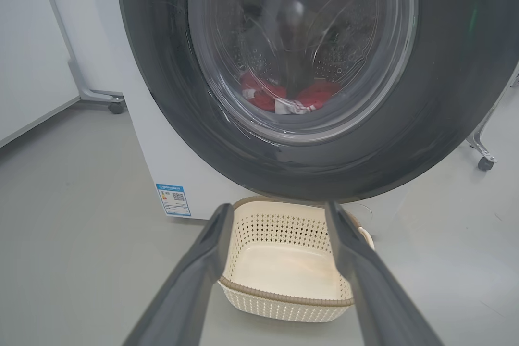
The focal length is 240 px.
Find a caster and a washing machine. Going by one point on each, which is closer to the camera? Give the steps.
Caster: pixel (485, 165), depth ~ 94.0 cm
Washing machine: pixel (303, 100), depth ~ 44.8 cm
Compare the depths: 44.8 < 94.0
Answer: washing machine
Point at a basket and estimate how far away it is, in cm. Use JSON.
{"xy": [282, 282], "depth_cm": 51.7}
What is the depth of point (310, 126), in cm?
43.1
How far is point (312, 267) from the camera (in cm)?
55.2
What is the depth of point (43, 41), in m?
0.812
